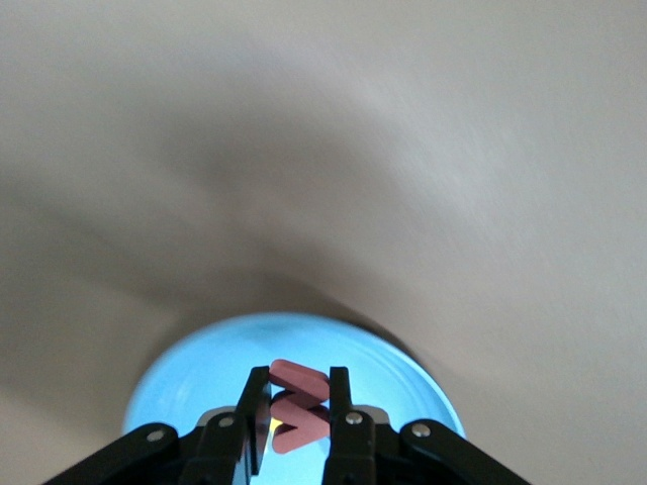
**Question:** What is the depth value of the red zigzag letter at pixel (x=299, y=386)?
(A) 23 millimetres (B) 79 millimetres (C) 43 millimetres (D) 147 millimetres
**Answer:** D

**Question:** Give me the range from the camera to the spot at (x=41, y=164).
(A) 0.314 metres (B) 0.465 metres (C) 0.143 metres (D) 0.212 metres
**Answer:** D

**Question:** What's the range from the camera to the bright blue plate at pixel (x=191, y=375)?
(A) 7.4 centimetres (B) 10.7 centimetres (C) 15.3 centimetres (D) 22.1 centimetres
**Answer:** D

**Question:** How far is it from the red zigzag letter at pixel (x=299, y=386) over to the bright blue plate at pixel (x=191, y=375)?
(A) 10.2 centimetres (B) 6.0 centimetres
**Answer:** A

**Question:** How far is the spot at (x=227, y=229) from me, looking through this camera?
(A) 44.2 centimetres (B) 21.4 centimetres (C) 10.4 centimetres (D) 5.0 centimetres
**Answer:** B

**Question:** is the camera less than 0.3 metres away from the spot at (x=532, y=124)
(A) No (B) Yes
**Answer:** B

